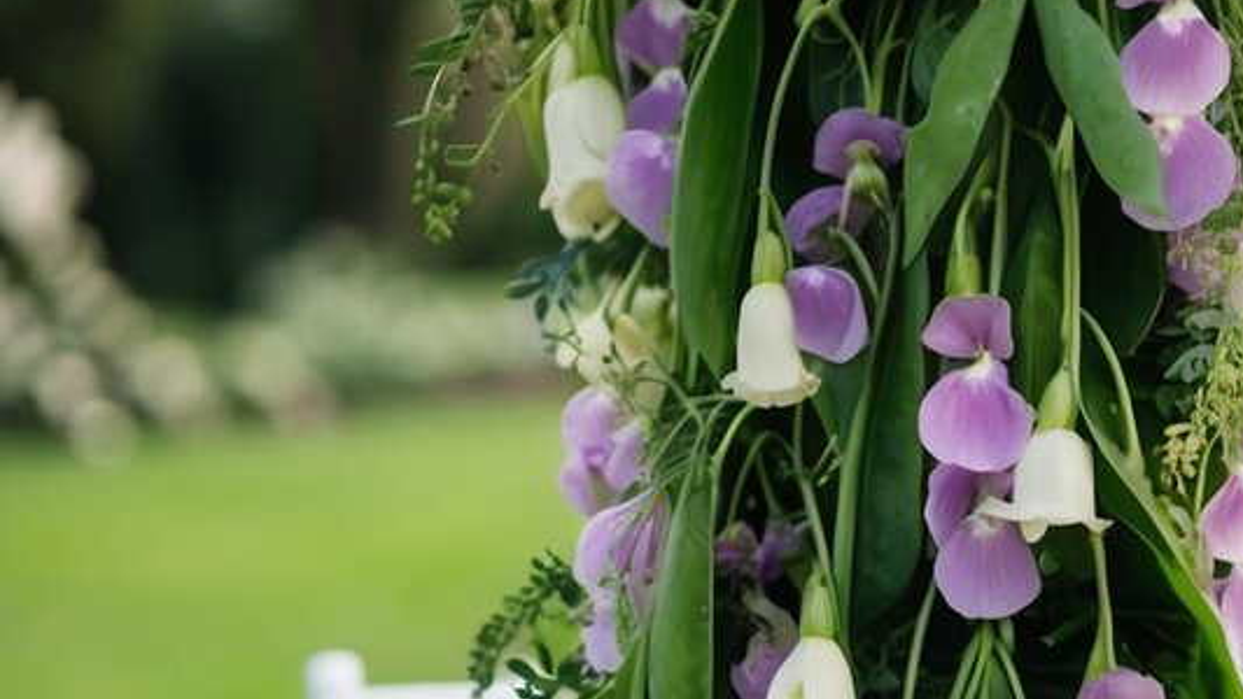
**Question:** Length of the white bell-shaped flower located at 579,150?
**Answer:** about 0.06 m

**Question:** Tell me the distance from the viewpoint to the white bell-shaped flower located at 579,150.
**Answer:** about 1.64 m

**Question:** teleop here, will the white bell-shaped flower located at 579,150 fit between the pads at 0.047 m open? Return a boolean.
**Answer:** true

